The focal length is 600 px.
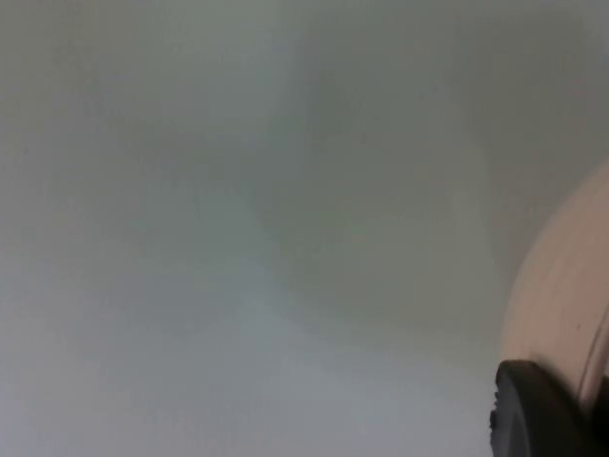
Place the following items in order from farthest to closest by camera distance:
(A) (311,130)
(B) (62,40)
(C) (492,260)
1. (C) (492,260)
2. (A) (311,130)
3. (B) (62,40)

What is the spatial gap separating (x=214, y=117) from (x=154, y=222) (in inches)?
1.57

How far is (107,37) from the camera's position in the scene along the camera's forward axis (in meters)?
0.189

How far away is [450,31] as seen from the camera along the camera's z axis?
0.212 metres

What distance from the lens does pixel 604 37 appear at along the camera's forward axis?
225 millimetres

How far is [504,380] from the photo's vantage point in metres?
0.112

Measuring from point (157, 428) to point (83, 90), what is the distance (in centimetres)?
11.6

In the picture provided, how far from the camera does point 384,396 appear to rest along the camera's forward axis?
0.228 metres

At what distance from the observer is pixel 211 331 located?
0.688 ft

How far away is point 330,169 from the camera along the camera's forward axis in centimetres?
21.0

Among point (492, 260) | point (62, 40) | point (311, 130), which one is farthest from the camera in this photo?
point (492, 260)

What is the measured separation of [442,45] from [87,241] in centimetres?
13.7

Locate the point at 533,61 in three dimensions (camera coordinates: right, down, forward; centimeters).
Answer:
(8.3, -6.0, 22.0)

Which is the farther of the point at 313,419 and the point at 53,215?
the point at 313,419

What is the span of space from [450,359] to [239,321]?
0.274ft

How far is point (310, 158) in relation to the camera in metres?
0.208

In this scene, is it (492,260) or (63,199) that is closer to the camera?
(63,199)

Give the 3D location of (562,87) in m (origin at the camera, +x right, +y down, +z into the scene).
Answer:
(0.095, -0.052, 0.224)

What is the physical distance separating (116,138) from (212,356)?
3.17 inches

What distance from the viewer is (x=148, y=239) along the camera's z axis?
20.0 centimetres

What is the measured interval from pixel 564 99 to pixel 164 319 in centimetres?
16.5

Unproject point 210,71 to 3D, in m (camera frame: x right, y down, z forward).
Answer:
(-0.030, -0.051, 0.197)

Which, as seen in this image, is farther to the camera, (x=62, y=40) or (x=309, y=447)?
(x=309, y=447)
